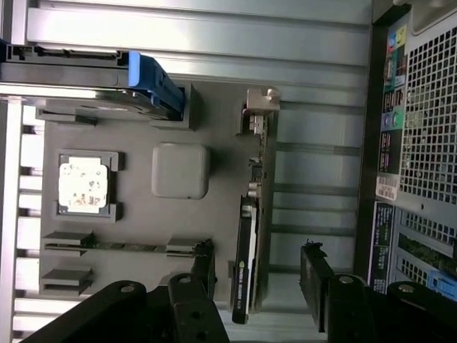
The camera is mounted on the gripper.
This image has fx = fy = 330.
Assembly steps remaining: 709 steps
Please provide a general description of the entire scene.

Two black gripper fingers extend from the bottom of the view over a grey board fitted with several components, including a square metallic piece in a dark frame and an upright, narrow part. Ribbed metallic surfaces surround the board. On the right side there is a panel with a perforated grille and printed labels.

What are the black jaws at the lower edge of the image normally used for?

Gripping and holding objects.

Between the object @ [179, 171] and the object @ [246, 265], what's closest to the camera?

The object @ [179, 171].

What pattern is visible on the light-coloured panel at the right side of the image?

The panel bears a grid of small, dark openings.

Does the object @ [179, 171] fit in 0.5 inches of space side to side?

No.

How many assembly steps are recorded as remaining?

709 steps.

